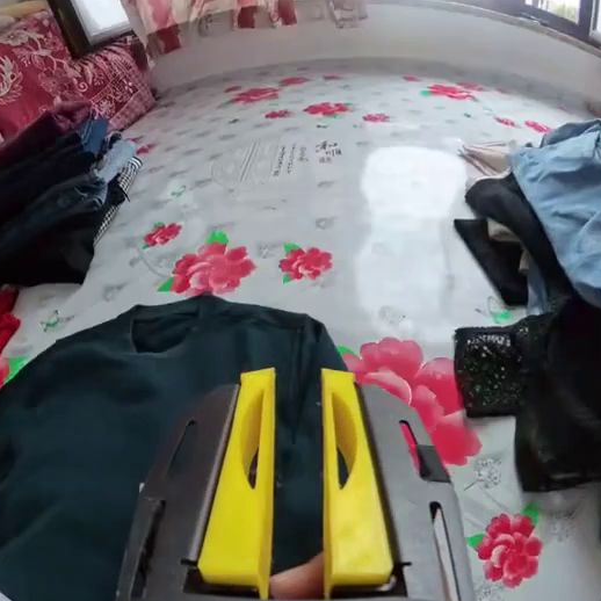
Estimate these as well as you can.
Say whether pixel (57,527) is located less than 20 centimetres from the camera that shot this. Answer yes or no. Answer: No
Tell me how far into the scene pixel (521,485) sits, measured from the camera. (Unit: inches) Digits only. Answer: 13.3
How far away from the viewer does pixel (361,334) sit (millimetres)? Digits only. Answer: 530
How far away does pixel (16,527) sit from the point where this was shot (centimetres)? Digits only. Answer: 32.5
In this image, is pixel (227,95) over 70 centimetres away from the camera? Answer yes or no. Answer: Yes
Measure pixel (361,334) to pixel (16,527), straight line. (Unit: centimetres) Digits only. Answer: 69.9
